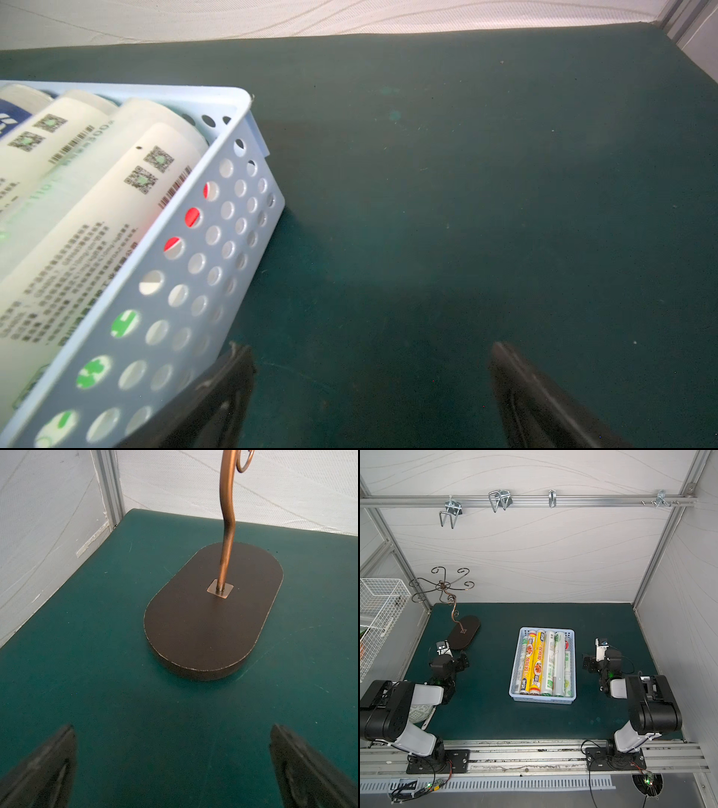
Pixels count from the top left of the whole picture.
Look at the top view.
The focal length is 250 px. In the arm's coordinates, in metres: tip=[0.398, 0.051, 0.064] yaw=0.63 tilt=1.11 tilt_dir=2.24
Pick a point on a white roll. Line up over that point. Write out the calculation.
White roll: at (97, 240)
Going straight down, the gripper lands at: (379, 384)
Offset right in the image ≈ -0.133 m
Offset up in the image ≈ 0.047 m
Image right, in the arm's axes = (cos(yaw), sin(yaw)) = (cos(0.63), sin(0.63)) = (0.808, 0.589)
Image up, in the arm's axes = (-sin(yaw), cos(yaw)) = (-0.589, 0.808)
Move = offset right × image right + offset up × image up = -0.133 × (0.808, 0.589) + 0.047 × (-0.589, 0.808) = (-0.135, -0.040) m
Target = tip + move = (0.398, 0.051) + (-0.135, -0.040) = (0.263, 0.011) m
Length of the move = √((-0.135)² + (-0.040)²) = 0.141 m
Lined up to begin with (within 0.02 m)? 0.141 ≥ 0.02, so no
